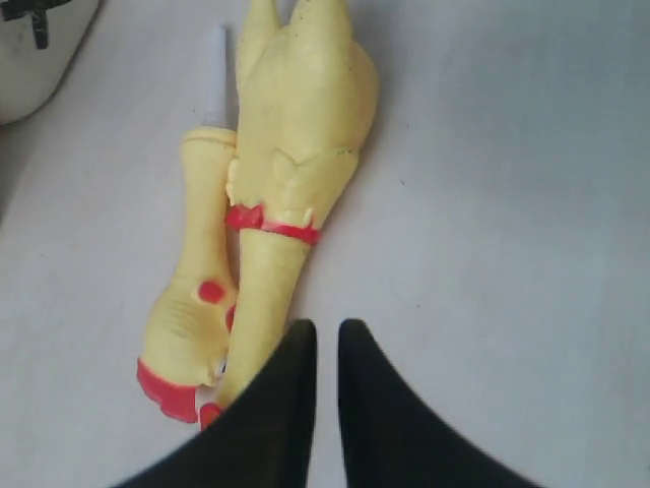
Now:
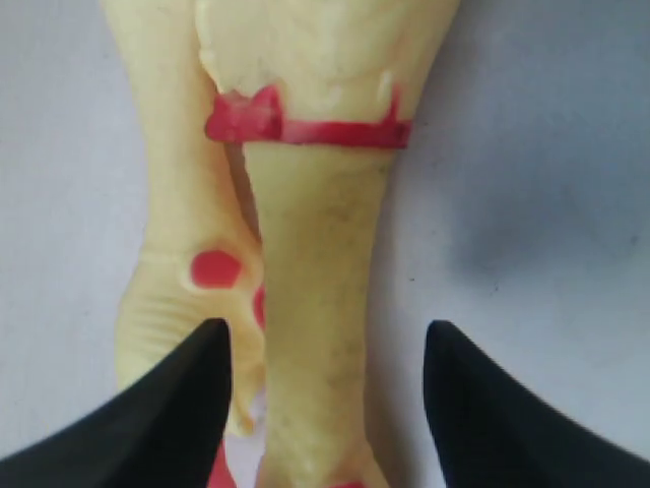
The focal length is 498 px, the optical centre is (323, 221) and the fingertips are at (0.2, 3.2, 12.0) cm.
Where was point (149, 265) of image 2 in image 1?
[176, 285]
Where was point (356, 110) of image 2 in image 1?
[295, 221]
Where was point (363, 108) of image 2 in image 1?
[298, 221]
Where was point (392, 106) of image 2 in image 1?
[310, 222]
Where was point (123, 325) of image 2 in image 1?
[156, 313]
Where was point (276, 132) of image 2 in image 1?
[259, 225]
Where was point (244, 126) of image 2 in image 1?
[245, 221]
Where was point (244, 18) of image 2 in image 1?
[254, 174]
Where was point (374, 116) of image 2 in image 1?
[302, 225]
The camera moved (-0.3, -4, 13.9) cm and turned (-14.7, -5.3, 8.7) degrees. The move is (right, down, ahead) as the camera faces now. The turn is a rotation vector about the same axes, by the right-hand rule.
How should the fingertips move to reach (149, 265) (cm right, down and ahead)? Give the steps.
Same point in image 1: (176, 285)
Lens distortion: small
Corrected for the turn = (176, 285) rotated by (14.7, 5.3, -8.7) degrees = (227, 175)
Shift in y = 175 - 265 = -90 px
Pixels from centre = 175 - 221 = -46 px
Depth = (focal length * move down - pixels from centre * move ahead) / shift = (498 * (-4) - (-46) * 13.9) / (-90) = (-1992 - (-639.4)) / (-90) = -1352.6 / (-90) = 15.0 cm
Right of the camera = (x - centre x) * depth / focal length = (149 - 323) * 15.0 / 498 = -5.2 cm
Down from the camera = (y - centre y) * depth / focal length = (265 - 221) * 15.0 / 498 = 1.3 cm
From the fingertips = (right, down, depth) - fingertips = (-5.2, 1.3, 15.0) - (0.2, 3.2, 12.0) = (-5.4, -1.9, 3.0) cm
Between the fingers? no
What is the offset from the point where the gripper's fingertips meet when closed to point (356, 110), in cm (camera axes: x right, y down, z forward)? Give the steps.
Same point in image 1: (295, 221)
Lens distortion: small, but the point shifts too little to triangulate reliably
Estimated depth ≈ 11.3 cm
Right of the camera = (x - centre x) * depth / focal length = (356 - 323) * 11.3 / 498 = 0.7 cm
Down from the camera = (y - centre y) * depth / focal length = (110 - 221) * 11.3 / 498 = -2.5 cm
From the fingertips = (right, down, depth) - fingertips = (0.7, -2.5, 11.3) - (0.2, 3.2, 12.0) = (0.5, -5.7, -0.7) cm
Between the fingers? no
